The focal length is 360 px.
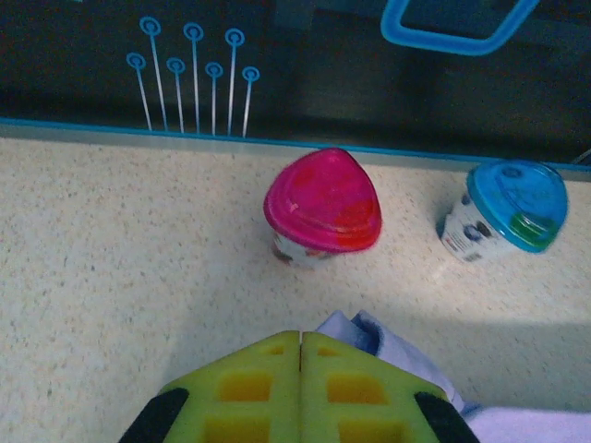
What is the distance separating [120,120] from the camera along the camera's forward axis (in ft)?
1.34

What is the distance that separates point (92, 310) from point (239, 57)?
0.890 feet

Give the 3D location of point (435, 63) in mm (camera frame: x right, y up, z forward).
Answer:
(144, 163, 367)

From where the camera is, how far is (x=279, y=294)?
1.170 feet

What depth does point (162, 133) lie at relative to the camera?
420mm

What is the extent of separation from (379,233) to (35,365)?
11.85 inches

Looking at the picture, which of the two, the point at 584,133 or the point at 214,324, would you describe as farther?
the point at 584,133

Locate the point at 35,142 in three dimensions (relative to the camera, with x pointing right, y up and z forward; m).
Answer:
(-0.276, 0.083, 0.377)

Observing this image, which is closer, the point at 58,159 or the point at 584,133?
the point at 58,159

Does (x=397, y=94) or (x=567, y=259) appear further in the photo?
(x=567, y=259)

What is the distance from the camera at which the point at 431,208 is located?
0.44m

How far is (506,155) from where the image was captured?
514 millimetres

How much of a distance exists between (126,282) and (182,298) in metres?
0.05

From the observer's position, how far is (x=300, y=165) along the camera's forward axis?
0.29 metres

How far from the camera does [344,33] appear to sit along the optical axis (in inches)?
13.10

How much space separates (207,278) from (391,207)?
0.752ft

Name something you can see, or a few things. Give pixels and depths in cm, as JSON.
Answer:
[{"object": "pink-lidded plastic cup", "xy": [320, 203], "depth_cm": 28.5}]

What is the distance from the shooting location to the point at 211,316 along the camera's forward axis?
335 mm
